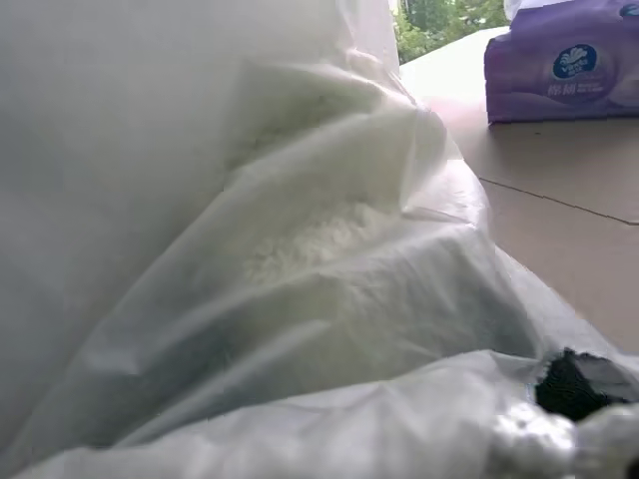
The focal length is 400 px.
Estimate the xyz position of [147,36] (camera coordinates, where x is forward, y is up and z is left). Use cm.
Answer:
(12.7, 6.7, 5.5)

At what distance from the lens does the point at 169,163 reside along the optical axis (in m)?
0.14

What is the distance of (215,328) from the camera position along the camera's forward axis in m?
0.10

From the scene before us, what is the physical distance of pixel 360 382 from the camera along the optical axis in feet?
0.26

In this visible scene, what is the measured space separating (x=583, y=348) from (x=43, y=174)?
0.17m

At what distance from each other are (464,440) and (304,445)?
26 millimetres

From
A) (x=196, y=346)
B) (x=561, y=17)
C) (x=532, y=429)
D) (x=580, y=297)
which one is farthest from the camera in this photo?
(x=561, y=17)

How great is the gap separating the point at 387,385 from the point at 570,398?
0.04 m

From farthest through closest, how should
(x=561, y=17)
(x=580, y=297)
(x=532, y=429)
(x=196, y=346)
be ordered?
1. (x=561, y=17)
2. (x=580, y=297)
3. (x=196, y=346)
4. (x=532, y=429)

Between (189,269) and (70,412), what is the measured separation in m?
0.05

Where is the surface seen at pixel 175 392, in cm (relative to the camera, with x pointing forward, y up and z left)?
(9.6, -3.7, 3.4)

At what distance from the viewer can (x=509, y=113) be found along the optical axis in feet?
1.05

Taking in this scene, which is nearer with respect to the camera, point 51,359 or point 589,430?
point 589,430

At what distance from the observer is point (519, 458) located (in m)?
0.06

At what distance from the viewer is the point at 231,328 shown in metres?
0.10

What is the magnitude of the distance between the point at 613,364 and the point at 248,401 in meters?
0.08

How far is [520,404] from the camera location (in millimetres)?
66

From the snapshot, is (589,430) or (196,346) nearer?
(589,430)

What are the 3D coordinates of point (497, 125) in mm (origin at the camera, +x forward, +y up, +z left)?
(324, 96, -150)

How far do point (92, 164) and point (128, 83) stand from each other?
33 mm

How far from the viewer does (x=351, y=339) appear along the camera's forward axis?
0.09 metres

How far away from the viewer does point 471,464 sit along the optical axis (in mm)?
61

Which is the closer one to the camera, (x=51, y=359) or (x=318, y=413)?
(x=318, y=413)
